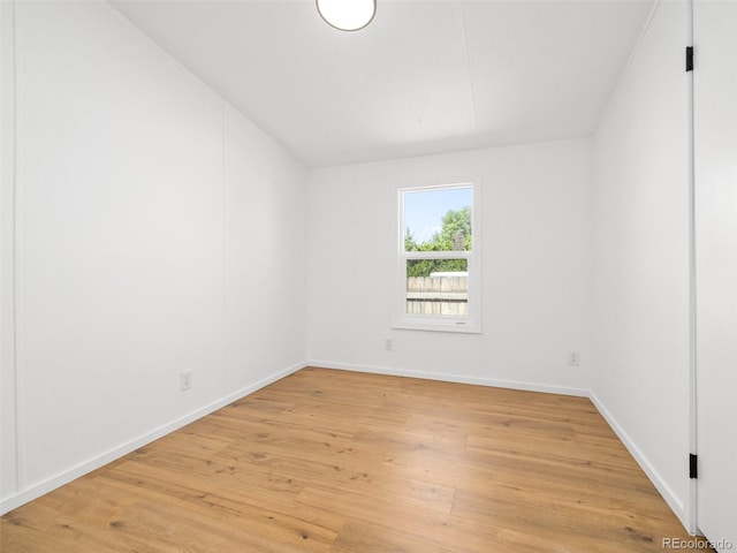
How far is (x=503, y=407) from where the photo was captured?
275cm

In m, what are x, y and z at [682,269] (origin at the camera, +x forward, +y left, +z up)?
(1.42, -1.32, 0.03)

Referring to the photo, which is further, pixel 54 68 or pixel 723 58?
pixel 54 68

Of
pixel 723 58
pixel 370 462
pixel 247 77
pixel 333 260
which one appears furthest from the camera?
pixel 333 260

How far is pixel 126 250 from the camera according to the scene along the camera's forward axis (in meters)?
1.97

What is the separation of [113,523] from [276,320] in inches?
83.3

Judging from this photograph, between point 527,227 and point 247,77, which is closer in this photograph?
point 247,77

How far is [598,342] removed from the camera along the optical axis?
2.81 meters

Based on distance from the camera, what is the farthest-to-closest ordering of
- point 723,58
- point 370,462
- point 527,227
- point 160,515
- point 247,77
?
point 527,227 → point 247,77 → point 370,462 → point 160,515 → point 723,58

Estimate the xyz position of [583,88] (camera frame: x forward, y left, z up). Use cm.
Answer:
(237, -151, 132)

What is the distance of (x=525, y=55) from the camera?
6.85ft

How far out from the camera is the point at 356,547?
1.28m

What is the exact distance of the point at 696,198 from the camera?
1356 mm

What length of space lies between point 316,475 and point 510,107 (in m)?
2.88

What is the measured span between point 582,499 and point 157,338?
2.51 metres

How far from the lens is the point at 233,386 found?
2.84 meters

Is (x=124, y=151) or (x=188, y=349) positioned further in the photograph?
(x=188, y=349)

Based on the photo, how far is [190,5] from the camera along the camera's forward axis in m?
1.83

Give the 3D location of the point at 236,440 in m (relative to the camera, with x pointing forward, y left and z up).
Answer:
(2.15, 0.84, -1.05)

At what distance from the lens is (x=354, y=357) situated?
384cm

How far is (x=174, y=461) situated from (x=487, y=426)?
1.98m

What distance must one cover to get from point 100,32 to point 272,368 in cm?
276

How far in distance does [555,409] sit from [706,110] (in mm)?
2228
